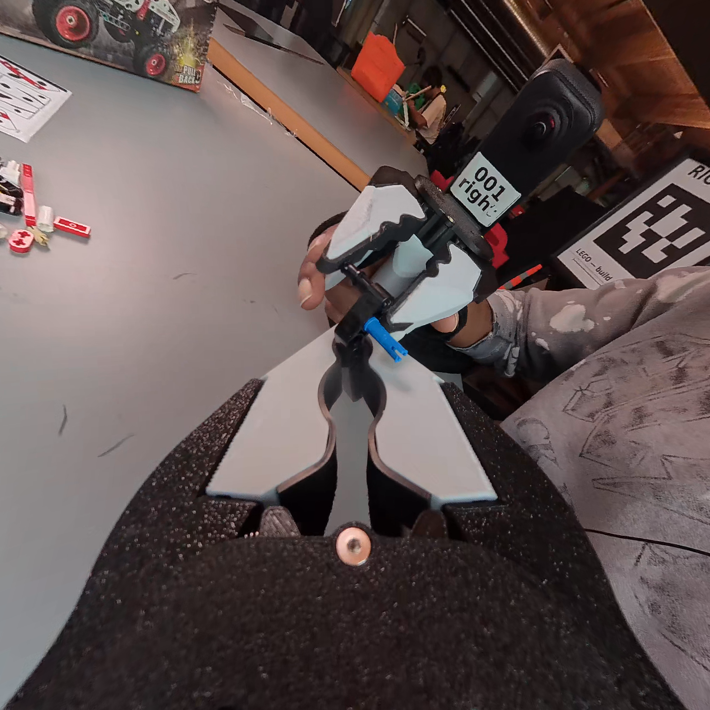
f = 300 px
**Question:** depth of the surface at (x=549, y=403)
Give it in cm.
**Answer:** About 30.2 cm.

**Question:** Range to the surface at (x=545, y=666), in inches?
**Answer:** About 1.6 in.

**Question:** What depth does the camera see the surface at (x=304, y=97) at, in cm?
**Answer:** About 64.5 cm.

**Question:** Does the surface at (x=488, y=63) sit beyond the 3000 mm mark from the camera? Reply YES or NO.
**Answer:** YES.

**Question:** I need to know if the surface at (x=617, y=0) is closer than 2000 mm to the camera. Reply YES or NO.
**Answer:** NO.

